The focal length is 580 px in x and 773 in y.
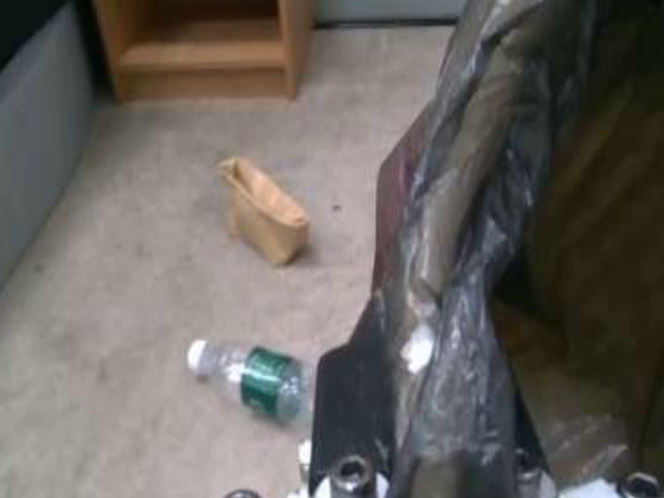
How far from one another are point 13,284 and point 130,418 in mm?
317

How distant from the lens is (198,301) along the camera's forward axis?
2.774 ft

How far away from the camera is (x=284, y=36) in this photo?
1176 mm

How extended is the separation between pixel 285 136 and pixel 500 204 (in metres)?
1.03

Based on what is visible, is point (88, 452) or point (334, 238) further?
point (334, 238)

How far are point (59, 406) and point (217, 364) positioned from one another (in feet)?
0.68

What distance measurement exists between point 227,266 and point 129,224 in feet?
0.67

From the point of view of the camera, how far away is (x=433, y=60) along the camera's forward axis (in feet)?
4.25

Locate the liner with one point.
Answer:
(496,275)

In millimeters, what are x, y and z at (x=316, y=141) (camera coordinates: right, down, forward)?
(-28, -149, 1112)

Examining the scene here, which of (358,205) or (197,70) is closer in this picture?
(358,205)

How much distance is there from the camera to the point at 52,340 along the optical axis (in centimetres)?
81.5

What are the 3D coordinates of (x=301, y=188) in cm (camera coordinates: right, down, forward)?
(-5.2, -7.6, 101.6)

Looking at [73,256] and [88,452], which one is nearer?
[88,452]

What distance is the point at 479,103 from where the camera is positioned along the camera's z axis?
4.71 inches

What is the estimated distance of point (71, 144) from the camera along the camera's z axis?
1062 mm

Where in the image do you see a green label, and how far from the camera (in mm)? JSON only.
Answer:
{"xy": [251, 373], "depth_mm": 683}

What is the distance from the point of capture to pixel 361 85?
1.24 m

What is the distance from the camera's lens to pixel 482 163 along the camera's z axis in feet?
0.39
